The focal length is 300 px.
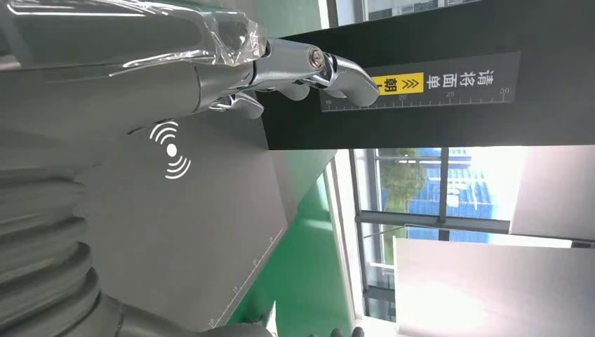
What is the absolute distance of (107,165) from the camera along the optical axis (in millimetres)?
240
